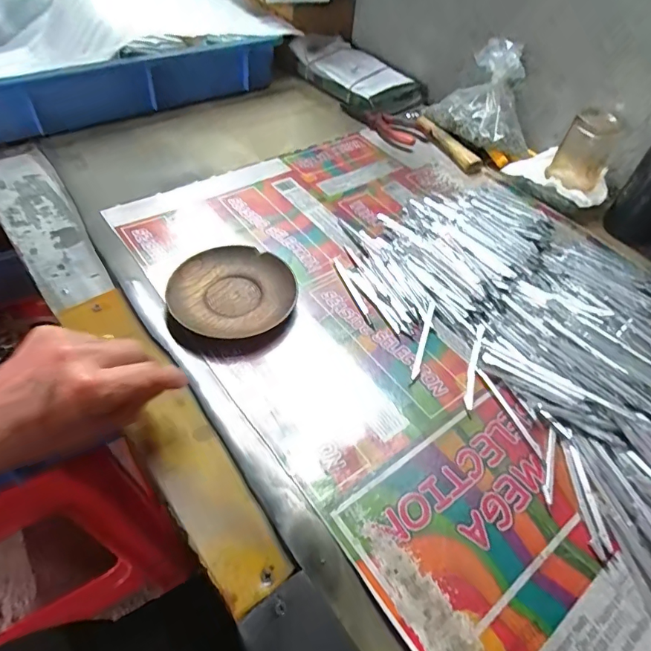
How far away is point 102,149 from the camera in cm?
57.5

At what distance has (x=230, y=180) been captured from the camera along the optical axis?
55.1 centimetres

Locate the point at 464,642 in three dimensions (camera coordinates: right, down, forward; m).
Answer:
(0.083, 0.188, 0.268)

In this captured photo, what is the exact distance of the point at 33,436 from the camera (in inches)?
10.00

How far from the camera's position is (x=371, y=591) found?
281 millimetres

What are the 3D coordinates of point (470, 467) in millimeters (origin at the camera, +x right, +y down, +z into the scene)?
(110, 107, 343)

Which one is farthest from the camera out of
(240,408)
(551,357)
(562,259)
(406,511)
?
(562,259)

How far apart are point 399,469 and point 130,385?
195 millimetres

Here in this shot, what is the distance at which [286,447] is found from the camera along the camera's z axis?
0.335 meters

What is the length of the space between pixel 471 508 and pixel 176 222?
40.2cm

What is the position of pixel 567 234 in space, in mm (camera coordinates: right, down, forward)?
(288, -108, 539)

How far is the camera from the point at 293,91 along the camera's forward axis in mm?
684

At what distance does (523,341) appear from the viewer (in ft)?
1.357

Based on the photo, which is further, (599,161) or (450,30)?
(450,30)

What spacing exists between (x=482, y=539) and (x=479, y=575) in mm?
23

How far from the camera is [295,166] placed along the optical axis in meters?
0.576

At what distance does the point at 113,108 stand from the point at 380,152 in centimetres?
35.7

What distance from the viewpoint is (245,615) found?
0.870 ft

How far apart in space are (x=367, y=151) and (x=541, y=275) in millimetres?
302

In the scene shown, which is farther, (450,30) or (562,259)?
(450,30)

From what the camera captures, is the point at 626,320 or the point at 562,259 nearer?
the point at 626,320

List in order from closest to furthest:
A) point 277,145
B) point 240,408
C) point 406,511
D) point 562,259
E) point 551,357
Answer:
1. point 406,511
2. point 240,408
3. point 551,357
4. point 562,259
5. point 277,145

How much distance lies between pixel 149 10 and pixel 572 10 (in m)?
0.671
